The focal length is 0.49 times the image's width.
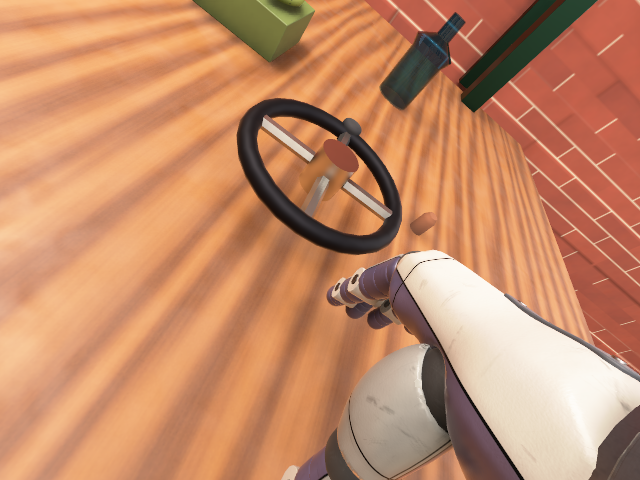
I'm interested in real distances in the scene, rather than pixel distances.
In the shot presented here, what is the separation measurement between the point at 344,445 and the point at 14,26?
411 millimetres

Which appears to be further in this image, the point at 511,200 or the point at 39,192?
the point at 511,200

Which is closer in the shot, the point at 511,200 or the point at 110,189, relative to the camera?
the point at 110,189

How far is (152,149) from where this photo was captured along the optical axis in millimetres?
293

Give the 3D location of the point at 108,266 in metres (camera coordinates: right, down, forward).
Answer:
(-0.145, 0.018, 0.223)

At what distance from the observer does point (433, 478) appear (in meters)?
0.274

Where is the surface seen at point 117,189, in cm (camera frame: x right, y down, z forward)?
(-15.9, -4.0, 25.5)

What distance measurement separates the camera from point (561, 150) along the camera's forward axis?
4.162 feet

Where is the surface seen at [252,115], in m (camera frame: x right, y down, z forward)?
(-0.053, -0.097, 0.253)

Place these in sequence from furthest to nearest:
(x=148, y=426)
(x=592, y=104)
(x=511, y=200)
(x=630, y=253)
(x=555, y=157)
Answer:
(x=630, y=253) → (x=555, y=157) → (x=592, y=104) → (x=511, y=200) → (x=148, y=426)

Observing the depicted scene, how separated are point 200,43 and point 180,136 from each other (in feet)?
0.604

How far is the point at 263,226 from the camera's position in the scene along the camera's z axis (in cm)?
31.7

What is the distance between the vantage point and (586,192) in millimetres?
1347

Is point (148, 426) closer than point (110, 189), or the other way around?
point (148, 426)

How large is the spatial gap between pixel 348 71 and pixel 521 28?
782 millimetres

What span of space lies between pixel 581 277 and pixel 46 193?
6.768 feet

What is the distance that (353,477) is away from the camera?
0.102 meters

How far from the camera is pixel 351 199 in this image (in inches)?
16.65

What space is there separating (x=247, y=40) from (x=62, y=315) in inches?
17.54

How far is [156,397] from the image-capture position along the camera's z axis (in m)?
0.199

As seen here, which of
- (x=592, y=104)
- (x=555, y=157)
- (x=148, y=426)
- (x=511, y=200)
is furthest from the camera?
(x=555, y=157)

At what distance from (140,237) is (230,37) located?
367 mm

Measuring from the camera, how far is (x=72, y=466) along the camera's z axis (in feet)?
0.541
